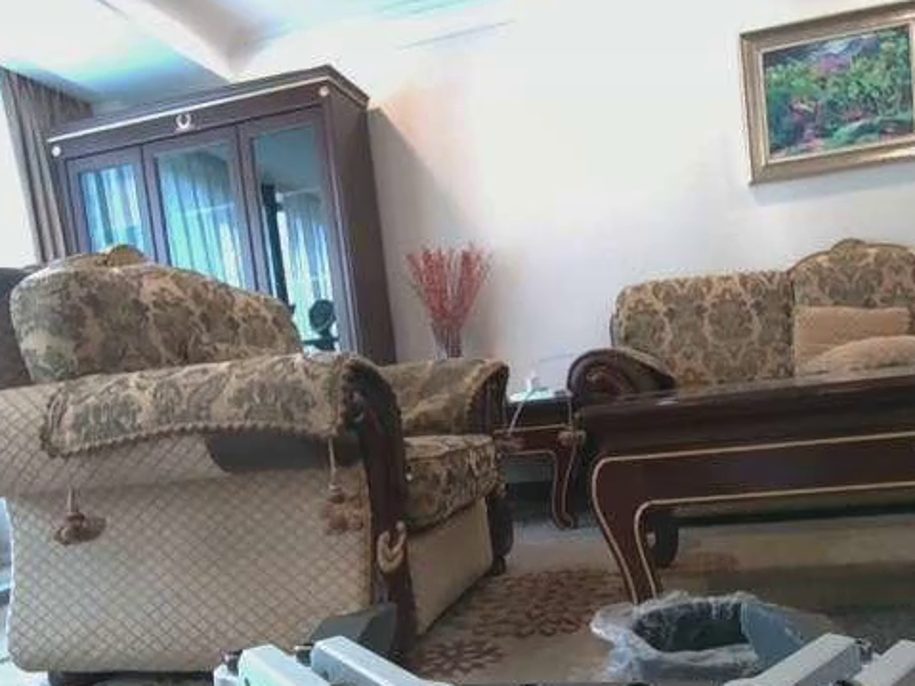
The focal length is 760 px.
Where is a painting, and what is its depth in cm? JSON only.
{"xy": [841, 86], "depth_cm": 325.5}
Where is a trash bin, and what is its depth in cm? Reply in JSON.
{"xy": [675, 637], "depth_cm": 98.5}
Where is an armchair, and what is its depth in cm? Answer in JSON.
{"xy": [216, 488], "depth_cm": 152.1}
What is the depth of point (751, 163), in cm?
336.9
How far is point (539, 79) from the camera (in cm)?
355.7
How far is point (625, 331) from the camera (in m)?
3.274
